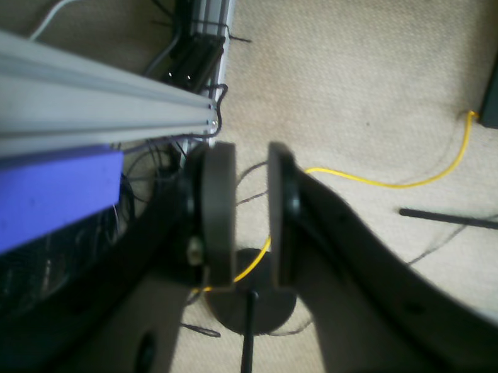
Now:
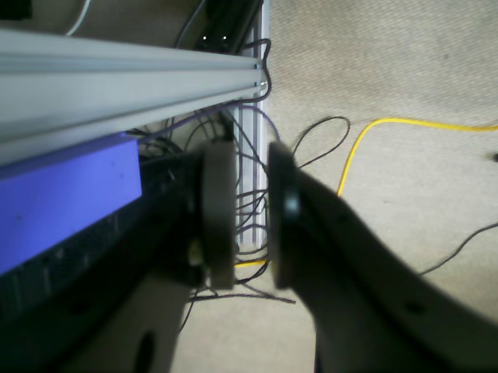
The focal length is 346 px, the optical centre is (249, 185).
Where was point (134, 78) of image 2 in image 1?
[121, 99]
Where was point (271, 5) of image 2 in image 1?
[228, 57]
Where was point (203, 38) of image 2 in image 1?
[169, 74]
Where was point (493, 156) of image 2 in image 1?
[398, 210]
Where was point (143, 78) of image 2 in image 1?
[127, 101]
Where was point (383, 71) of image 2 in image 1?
[317, 128]
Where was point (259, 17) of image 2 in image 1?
[218, 65]
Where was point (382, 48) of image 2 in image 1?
[318, 109]
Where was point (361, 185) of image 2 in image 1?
hidden
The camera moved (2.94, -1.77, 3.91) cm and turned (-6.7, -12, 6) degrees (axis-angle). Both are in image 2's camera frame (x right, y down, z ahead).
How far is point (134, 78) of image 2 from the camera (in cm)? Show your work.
Match in image 1: (121, 99)
Lens distortion: small
With the camera's turn undone = (121, 99) rotated by (6.7, 12, -6) degrees = (186, 71)
Disparity in x = 186 - 134 = 52 px
Pixels from centre = 186 - 249 = -63 px
Depth = (focal length × move right - pixels from centre × move ahead) / disparity = (346 × 2.94 - (-63) × 3.91) / 52 = (1017.24 - (-246.33)) / 52 = 1263.57 / 52 = 24.3 cm
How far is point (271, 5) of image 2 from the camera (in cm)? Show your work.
Match in image 1: (228, 57)
Lens distortion: small
With the camera's turn undone = (228, 57) rotated by (6.7, 12, -6) degrees = (285, 7)
Disparity in x = 285 - 271 = 14 px
Pixels from centre = 285 - 249 = 36 px
Depth = (focal length × move right - pixels from centre × move ahead) / disparity = (346 × 2.94 - 36 × 3.91) / 14 = (1017.24 - 140.76) / 14 = 876.48 / 14 = 62.6 cm
